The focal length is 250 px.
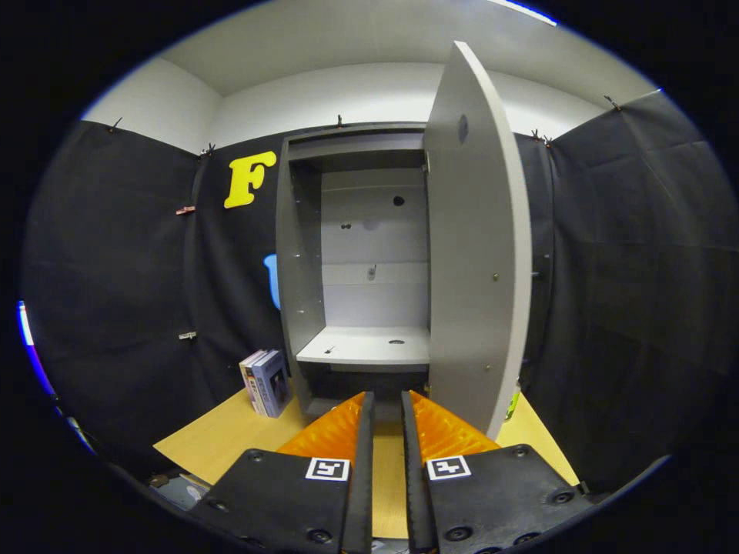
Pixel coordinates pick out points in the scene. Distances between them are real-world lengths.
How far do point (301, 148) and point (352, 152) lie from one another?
12.6 centimetres

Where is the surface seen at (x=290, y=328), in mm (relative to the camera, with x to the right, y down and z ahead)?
(-184, 133, 554)

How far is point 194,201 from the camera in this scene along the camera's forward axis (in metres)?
0.994

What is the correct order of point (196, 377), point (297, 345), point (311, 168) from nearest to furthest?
point (297, 345), point (311, 168), point (196, 377)

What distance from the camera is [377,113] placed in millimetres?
936

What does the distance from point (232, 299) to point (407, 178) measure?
0.902 metres

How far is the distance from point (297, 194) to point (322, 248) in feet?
0.837

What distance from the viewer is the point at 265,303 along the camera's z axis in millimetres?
1017

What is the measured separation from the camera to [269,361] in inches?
28.03

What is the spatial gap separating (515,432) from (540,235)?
92.6cm

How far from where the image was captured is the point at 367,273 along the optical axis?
804 mm

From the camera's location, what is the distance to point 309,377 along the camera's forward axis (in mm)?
632

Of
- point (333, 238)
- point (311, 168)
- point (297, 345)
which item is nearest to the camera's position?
point (297, 345)

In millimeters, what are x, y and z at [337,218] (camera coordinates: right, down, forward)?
(-106, -220, 800)

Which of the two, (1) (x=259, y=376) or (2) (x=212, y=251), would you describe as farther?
(2) (x=212, y=251)

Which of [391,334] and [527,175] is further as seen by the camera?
[527,175]

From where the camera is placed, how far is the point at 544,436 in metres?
0.414

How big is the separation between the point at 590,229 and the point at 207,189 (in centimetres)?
173.0

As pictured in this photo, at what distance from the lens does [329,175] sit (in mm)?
788

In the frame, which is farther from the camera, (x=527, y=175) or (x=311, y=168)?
(x=527, y=175)

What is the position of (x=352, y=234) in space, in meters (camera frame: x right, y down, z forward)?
(-0.057, -0.158, 0.800)

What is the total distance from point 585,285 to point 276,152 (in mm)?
1475

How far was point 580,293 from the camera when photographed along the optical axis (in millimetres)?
777
